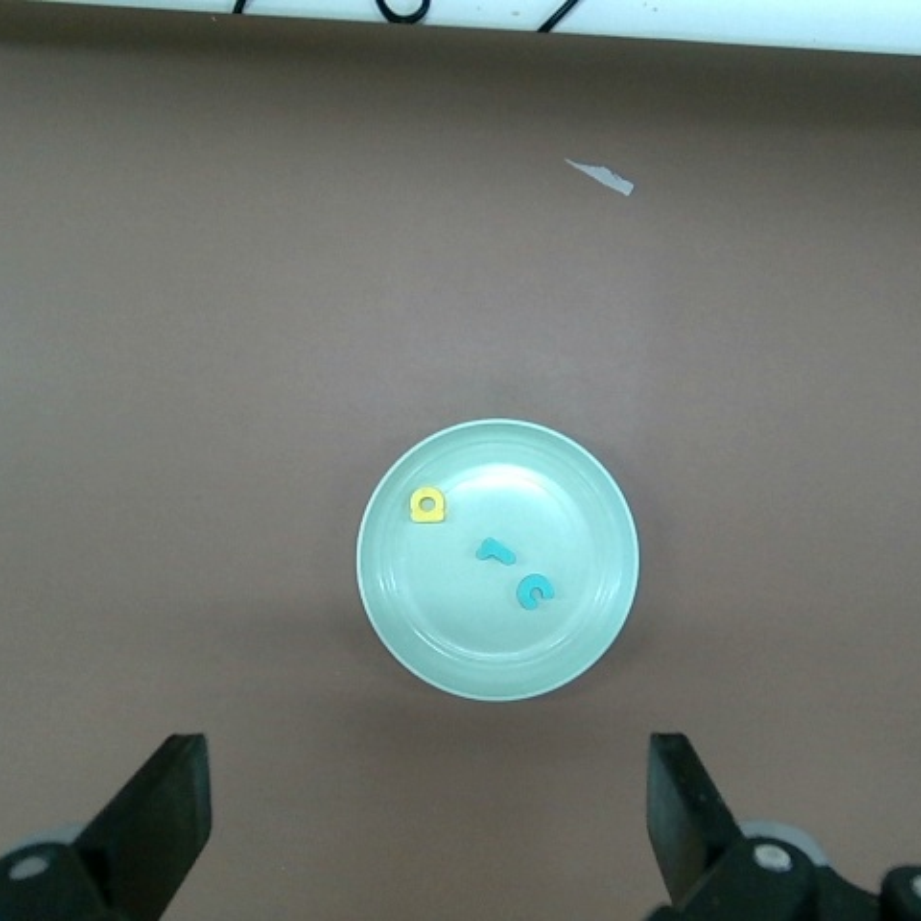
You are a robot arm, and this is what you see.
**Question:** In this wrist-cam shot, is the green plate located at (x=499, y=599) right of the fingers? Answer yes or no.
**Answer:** yes

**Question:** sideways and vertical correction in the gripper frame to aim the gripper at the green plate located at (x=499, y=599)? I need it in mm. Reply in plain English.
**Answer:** Go 25 millimeters to the right and 65 millimeters down.

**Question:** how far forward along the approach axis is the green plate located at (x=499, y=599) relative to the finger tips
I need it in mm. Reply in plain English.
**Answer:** Close to 371 millimeters.

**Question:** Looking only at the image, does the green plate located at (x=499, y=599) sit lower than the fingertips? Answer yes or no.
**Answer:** No.

